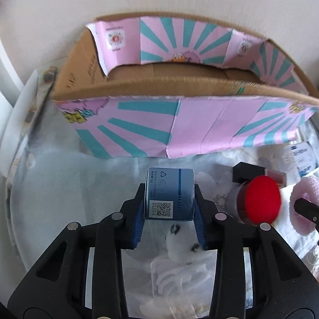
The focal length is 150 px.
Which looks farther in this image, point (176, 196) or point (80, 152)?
point (80, 152)

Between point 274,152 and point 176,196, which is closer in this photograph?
point 176,196

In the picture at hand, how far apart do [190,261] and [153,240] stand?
0.045m

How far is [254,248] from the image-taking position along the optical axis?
5.6 cm

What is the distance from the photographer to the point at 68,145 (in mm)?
174

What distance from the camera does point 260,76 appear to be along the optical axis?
231mm

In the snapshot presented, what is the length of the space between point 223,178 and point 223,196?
23mm

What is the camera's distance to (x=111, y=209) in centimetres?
14.9

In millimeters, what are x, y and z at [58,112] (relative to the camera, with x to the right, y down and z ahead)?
(-161, -74, 189)

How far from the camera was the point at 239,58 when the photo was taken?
223mm

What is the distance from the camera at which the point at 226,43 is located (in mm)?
196

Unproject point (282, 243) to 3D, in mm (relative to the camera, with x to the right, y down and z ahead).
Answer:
(59, 41, 45)

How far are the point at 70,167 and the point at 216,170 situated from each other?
0.593ft

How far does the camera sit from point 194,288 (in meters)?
0.113

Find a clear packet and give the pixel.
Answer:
(184, 275)

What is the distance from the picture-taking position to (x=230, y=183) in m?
0.164

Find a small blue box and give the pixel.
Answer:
(169, 194)

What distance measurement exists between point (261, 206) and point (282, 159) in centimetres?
13.3
